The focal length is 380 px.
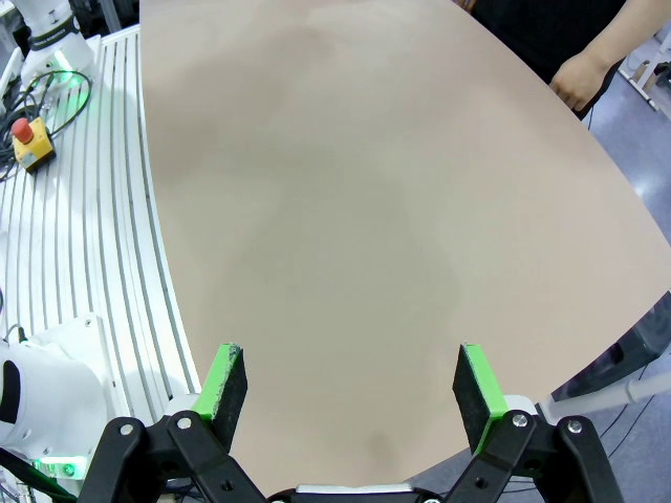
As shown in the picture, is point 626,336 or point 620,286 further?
point 626,336

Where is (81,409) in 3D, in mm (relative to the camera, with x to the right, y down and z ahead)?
(-299, 173, 346)

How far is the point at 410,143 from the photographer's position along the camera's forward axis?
0.421 m

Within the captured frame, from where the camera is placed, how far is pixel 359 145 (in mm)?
415

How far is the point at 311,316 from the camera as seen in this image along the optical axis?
1.067ft

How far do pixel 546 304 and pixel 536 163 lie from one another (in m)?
0.191

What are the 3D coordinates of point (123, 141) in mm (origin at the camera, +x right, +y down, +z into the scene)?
(-393, -219, 594)

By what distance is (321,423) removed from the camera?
28.6 centimetres

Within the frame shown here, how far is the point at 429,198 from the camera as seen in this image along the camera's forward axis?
387mm

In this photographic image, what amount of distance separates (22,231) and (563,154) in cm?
87.6

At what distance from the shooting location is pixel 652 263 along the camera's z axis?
0.373 metres

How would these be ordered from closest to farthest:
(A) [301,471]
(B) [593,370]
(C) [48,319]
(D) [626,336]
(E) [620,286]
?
1. (A) [301,471]
2. (E) [620,286]
3. (C) [48,319]
4. (D) [626,336]
5. (B) [593,370]

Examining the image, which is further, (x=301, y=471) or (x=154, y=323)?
(x=154, y=323)

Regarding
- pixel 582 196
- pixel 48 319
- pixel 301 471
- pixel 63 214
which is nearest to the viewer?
pixel 301 471

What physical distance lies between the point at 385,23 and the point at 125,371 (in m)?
0.662

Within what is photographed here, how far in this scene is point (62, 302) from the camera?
0.458m

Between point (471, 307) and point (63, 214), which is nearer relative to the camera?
point (471, 307)

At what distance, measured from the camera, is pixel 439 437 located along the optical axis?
0.935 ft

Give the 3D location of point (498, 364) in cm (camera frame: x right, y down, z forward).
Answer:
(14.6, 9.4, 31.4)

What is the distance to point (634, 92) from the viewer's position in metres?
2.126

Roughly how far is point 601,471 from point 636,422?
1.657 m

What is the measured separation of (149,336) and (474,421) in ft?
1.476

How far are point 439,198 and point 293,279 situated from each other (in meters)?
0.177
